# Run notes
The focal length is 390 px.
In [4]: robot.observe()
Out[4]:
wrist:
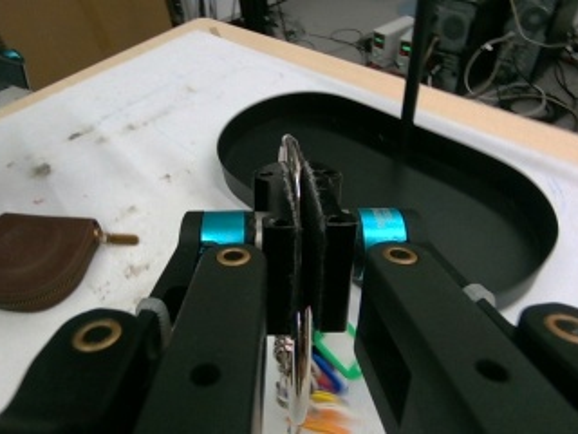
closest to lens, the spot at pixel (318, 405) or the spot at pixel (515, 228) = The spot at pixel (318, 405).
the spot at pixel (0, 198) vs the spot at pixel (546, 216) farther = The spot at pixel (0, 198).
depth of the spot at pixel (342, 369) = 247 mm.
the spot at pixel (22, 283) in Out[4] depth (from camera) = 285 mm.
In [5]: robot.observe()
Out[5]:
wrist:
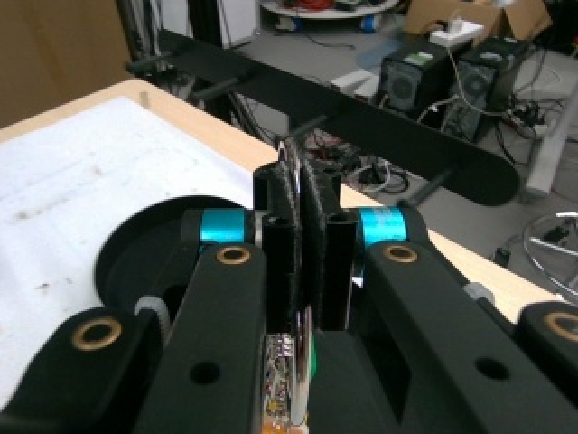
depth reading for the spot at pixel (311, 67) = 2172 mm.
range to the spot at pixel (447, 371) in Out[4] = 51 mm.
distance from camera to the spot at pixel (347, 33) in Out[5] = 2564 mm.
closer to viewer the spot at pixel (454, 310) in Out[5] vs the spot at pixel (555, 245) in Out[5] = The spot at pixel (454, 310) in Out[5].
